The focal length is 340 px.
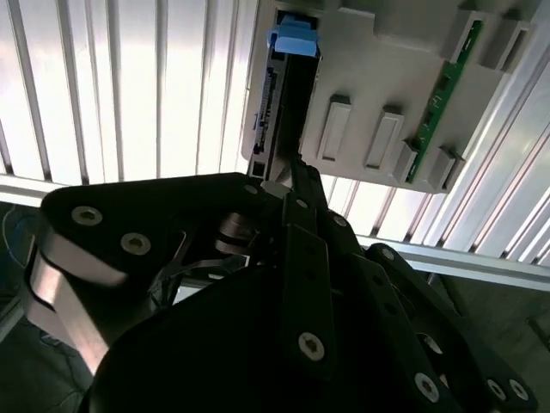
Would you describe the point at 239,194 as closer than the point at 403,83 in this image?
Yes

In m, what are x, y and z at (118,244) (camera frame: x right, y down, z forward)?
(-0.035, 0.009, 0.075)

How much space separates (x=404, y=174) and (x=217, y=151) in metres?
0.177

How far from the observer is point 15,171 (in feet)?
1.156

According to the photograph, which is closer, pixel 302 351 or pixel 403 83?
pixel 302 351

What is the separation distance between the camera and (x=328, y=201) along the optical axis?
1.185 feet

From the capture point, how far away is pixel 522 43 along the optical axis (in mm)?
248

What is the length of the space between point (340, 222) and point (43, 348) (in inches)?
92.74

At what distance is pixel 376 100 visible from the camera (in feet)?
0.962

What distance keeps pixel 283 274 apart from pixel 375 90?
0.822ft

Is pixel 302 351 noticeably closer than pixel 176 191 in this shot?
Yes

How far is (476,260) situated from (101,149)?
0.431m

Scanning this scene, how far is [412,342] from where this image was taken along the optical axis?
0.250 ft

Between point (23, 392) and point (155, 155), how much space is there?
8.420 feet

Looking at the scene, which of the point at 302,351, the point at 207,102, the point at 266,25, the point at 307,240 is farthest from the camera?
the point at 207,102

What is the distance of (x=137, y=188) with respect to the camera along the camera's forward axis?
0.307ft

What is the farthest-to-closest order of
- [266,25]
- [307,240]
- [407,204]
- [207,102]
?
[407,204] → [207,102] → [266,25] → [307,240]

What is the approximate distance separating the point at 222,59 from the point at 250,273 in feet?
0.816

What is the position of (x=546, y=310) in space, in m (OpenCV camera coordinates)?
(1.159, 0.450, 1.434)

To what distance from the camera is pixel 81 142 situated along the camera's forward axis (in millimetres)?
336

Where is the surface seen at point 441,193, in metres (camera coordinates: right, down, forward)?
(0.157, -0.011, 0.318)

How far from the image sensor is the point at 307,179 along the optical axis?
0.144 meters

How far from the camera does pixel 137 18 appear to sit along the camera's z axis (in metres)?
0.274
